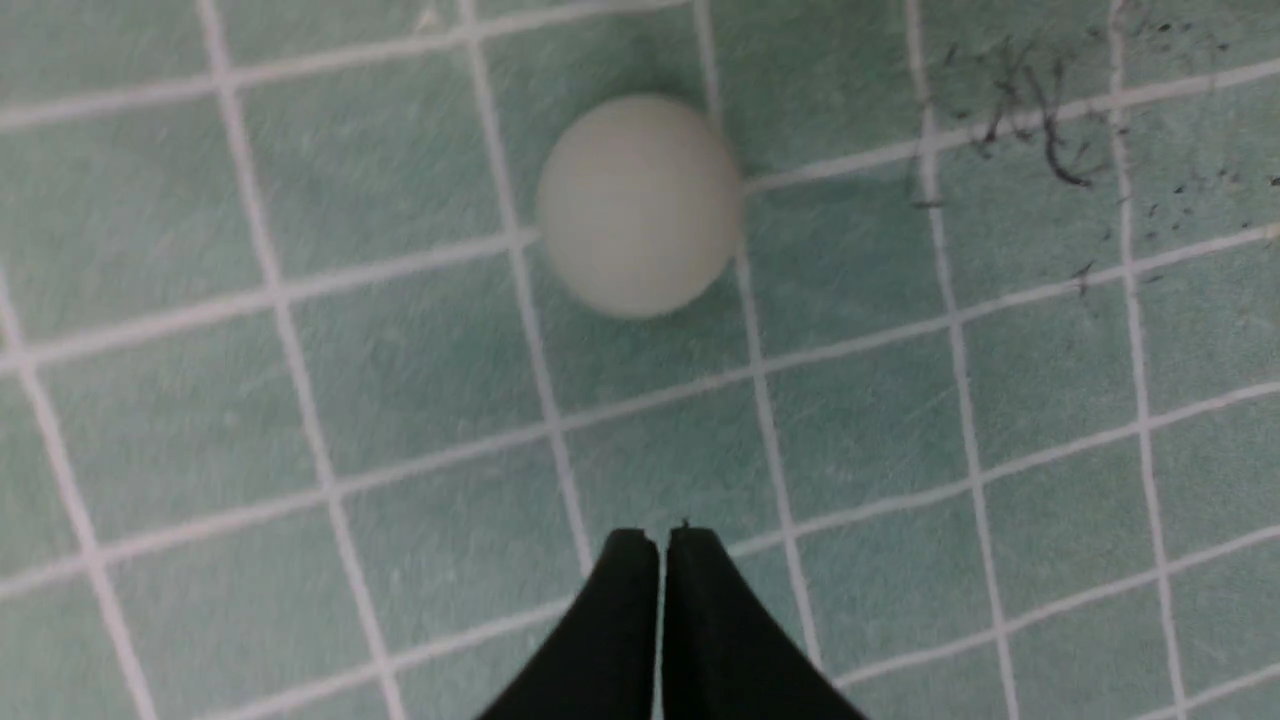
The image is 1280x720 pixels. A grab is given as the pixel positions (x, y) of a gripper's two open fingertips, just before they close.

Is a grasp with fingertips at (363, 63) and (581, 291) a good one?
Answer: No

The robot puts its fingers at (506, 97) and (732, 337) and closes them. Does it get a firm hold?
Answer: Yes

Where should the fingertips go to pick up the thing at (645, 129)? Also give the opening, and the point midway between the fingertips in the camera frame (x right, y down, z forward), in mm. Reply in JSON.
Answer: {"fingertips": [[558, 337], [719, 79]], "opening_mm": 64, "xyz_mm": [-1, -35, 192]}

